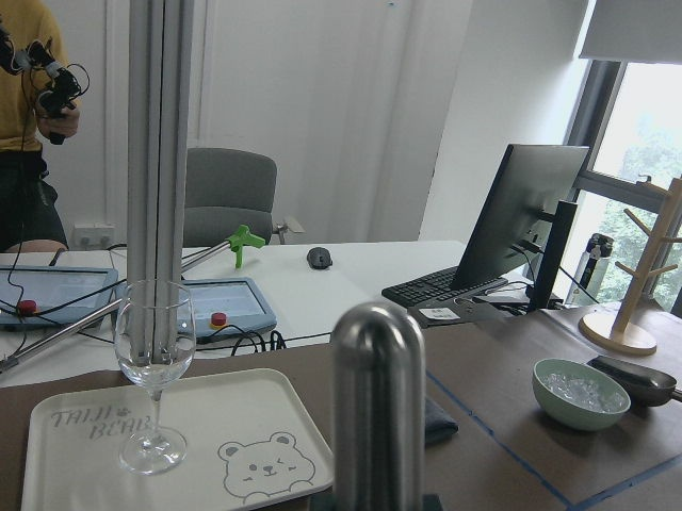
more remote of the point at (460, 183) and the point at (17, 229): The point at (460, 183)
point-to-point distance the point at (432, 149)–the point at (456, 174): 0.2 m
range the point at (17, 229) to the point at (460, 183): 2.0 m
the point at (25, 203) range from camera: 1.4 m
